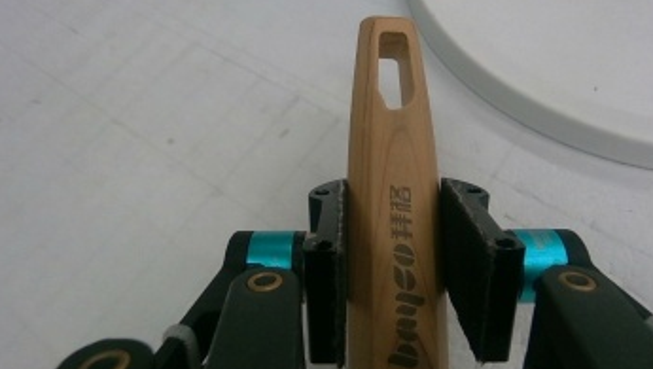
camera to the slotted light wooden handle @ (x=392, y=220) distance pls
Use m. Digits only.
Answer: 0.088
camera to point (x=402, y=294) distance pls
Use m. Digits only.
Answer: 0.081
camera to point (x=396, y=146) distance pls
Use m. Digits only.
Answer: 0.095
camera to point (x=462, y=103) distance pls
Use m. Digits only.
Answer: 0.152
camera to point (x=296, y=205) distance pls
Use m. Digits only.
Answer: 0.142
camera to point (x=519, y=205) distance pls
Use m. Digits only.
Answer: 0.131
